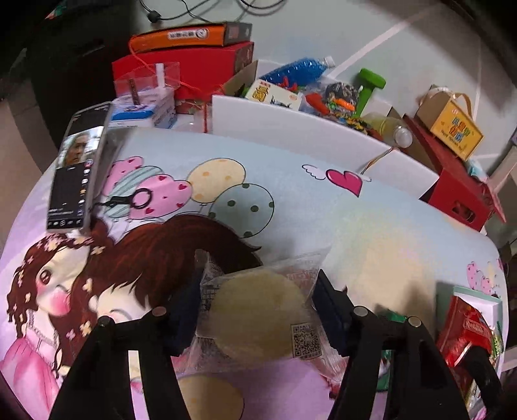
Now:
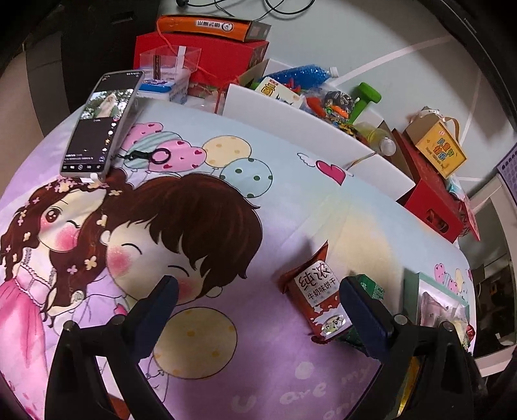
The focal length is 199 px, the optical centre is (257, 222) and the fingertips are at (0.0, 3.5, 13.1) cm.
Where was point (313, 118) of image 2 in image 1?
[314, 118]
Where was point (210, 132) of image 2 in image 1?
[195, 159]
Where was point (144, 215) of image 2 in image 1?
[127, 276]
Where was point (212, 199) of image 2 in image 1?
[199, 247]
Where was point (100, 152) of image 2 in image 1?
[77, 204]
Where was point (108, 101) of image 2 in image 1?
[80, 144]
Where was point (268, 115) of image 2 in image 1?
[264, 123]
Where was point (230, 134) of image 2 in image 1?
[219, 157]
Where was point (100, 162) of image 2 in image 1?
[79, 217]
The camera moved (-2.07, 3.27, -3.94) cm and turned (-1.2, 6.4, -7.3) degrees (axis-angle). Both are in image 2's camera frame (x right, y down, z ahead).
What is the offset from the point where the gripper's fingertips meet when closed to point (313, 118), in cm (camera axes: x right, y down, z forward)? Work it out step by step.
Match in image 1: (314, 118)
Lens distortion: too large to triangulate
Depth ≈ 28.0 cm
Right of the camera ≈ 9.1 cm
Down from the camera ≈ -16.7 cm
From the fingertips = (right, down, depth) − fingertips = (9.1, -16.7, 28.0) − (0.0, 3.5, 13.1) = (9.1, -20.2, 14.9) cm
Would closing now pinch that exact spot? no
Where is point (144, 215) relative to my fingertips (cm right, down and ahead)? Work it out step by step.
Match in image 1: (127, 276)
Lens distortion: too large to triangulate
Depth ≈ 16.0 cm
Right of the camera ≈ -10.3 cm
Down from the camera ≈ -0.7 cm
From the fingertips = (right, down, depth) − fingertips = (-10.3, -0.7, 16.0) − (0.0, 3.5, 13.1) = (-10.3, -4.2, 2.9) cm
Would closing now pinch that exact spot? no
